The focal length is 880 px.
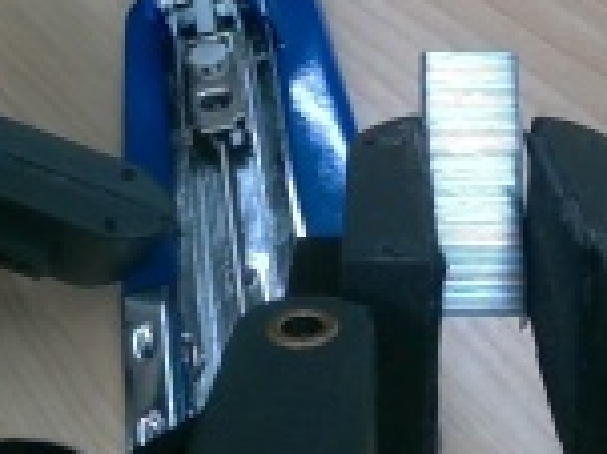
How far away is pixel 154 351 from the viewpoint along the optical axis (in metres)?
0.172

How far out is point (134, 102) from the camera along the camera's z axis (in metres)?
0.208

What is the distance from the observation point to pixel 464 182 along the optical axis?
94mm

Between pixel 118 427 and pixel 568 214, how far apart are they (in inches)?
5.09

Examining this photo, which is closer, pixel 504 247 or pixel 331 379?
pixel 331 379

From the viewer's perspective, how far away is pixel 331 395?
64 millimetres

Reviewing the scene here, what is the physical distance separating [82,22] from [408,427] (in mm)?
188

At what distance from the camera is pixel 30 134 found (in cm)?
16.5

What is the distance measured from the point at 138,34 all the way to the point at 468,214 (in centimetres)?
14.5

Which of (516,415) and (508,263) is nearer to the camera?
(508,263)

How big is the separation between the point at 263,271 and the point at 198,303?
0.013 meters

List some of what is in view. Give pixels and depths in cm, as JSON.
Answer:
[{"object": "staple strip", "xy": [476, 182], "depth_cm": 9.4}]

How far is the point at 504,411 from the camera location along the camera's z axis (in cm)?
17.3

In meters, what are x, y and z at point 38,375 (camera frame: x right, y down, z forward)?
(-0.054, 0.030, 0.193)

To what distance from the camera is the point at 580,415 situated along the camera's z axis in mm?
76

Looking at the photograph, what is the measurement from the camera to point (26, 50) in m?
0.235

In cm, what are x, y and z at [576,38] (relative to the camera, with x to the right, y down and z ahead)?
(6.8, -4.7, 20.9)

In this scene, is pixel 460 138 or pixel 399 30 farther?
pixel 399 30
